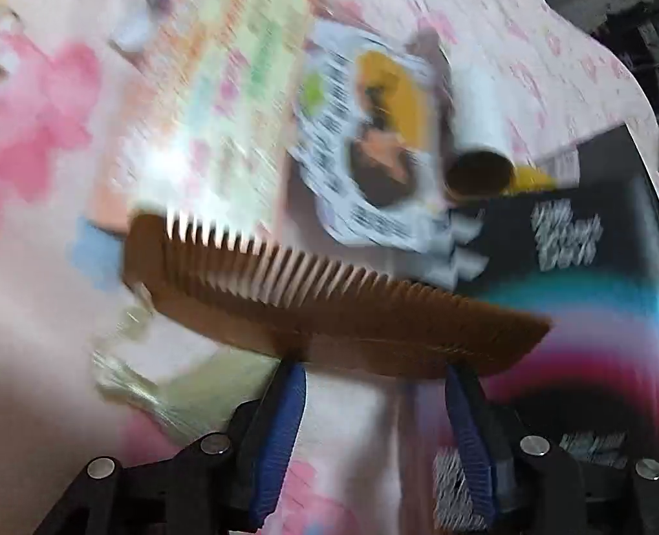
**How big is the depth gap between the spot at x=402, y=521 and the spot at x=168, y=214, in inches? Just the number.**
1.4

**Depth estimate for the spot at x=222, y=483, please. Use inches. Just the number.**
2.7

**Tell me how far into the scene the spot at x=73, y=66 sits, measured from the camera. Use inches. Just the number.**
3.5

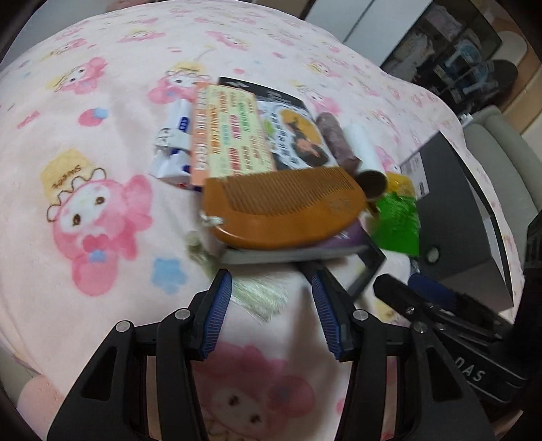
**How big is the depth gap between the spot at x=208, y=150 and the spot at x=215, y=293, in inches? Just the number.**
1.2

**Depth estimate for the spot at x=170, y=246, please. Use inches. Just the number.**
4.3

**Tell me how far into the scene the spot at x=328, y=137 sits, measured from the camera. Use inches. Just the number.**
7.6

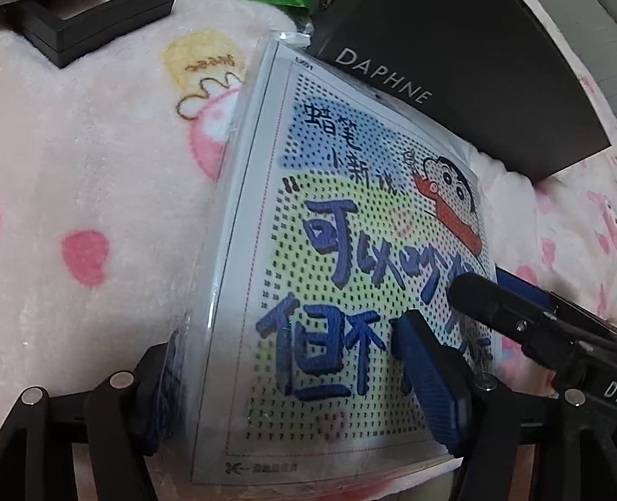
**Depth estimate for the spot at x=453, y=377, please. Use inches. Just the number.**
3.1

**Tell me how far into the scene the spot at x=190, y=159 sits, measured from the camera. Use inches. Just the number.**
4.4

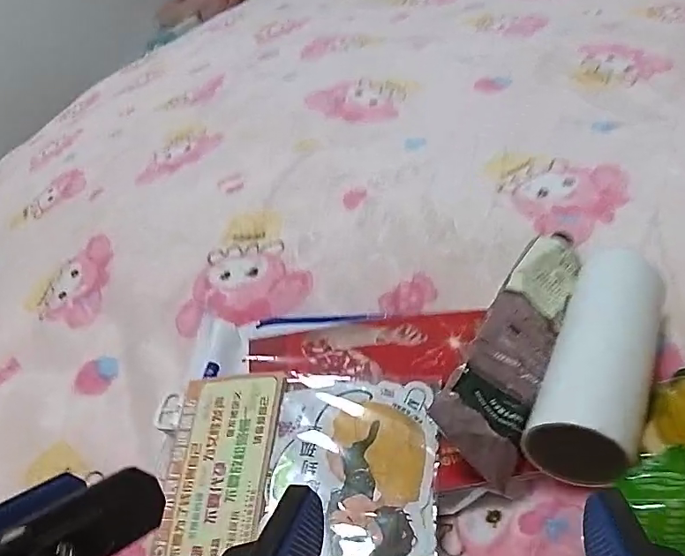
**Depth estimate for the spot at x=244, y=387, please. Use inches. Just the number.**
9.1

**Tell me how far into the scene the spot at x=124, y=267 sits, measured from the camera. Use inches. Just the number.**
14.5

